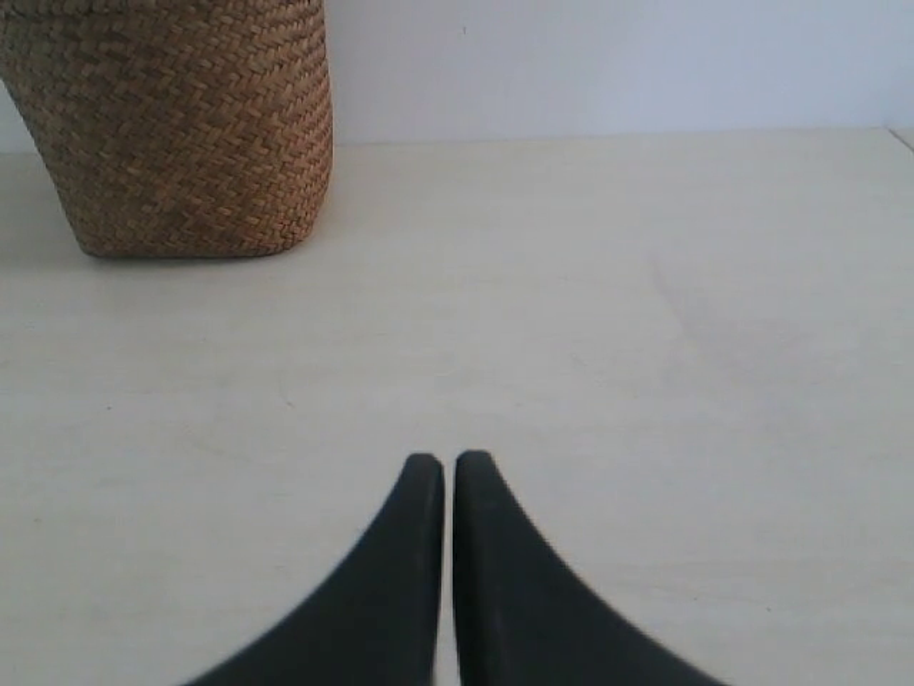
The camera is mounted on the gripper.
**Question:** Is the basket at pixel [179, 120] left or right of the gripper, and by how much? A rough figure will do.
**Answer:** Left: 16 cm.

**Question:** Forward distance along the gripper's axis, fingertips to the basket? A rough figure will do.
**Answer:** Around 35 cm.

